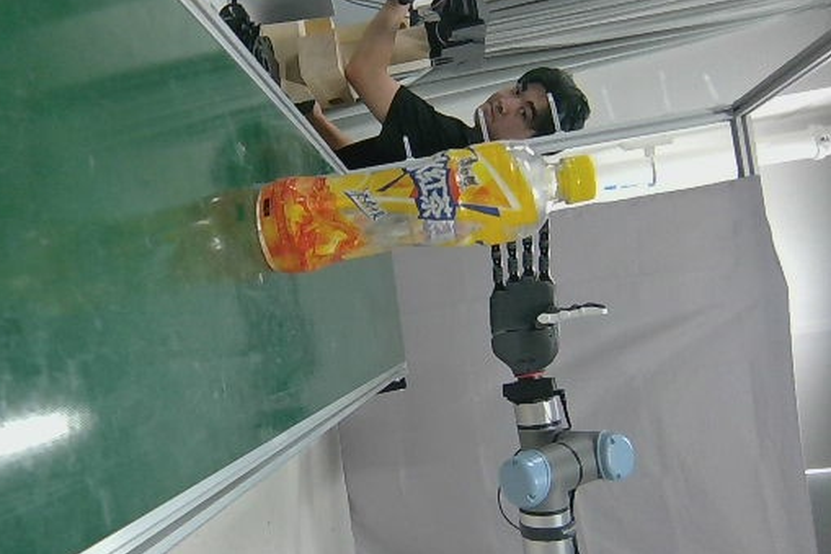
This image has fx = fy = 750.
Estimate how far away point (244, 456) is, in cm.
41.4
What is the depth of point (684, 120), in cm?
150.0
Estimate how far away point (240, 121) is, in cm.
49.1
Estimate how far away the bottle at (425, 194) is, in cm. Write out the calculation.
True size ~ 5.8 cm
Opposite edges: (420, 159), (432, 243)
Size in pixels = sqrt((432 - 420)**2 + (243 - 159)**2) = 85 px
Depth = focal length * true size / size in pixels = 750 * 5.8 / 85 = 51.2 cm
